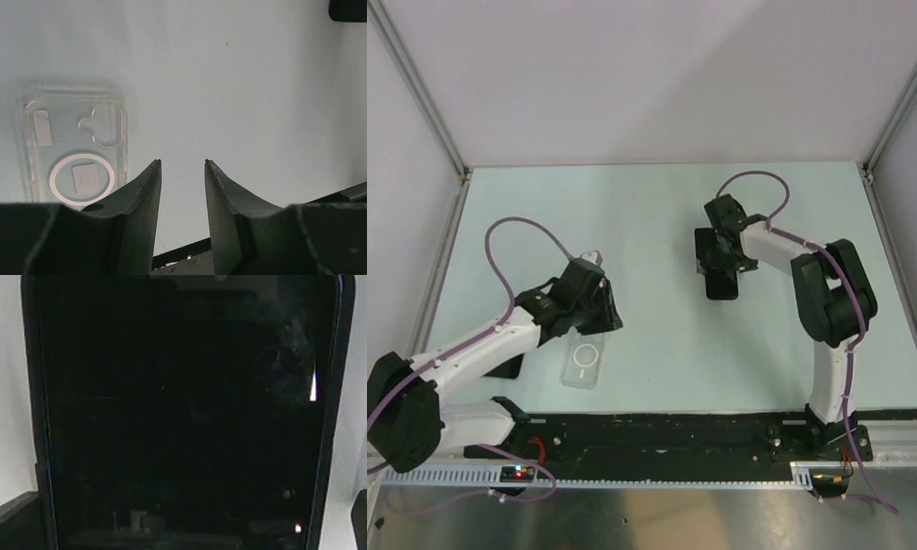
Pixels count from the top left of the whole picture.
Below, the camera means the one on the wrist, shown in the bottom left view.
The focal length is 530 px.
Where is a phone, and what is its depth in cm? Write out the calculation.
Location: (186, 452)
Opposite edges: (37, 465), (328, 475)
Span in the image = √((328 − 37)² + (475 − 465)²) = 291 px
Actual span ≈ 7.8 cm
Distance = focal length × actual span ÷ span in the image = 530 × 7.8 ÷ 291 = 14.2 cm
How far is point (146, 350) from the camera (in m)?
0.128
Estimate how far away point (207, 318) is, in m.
0.125
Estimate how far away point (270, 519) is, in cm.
14.6
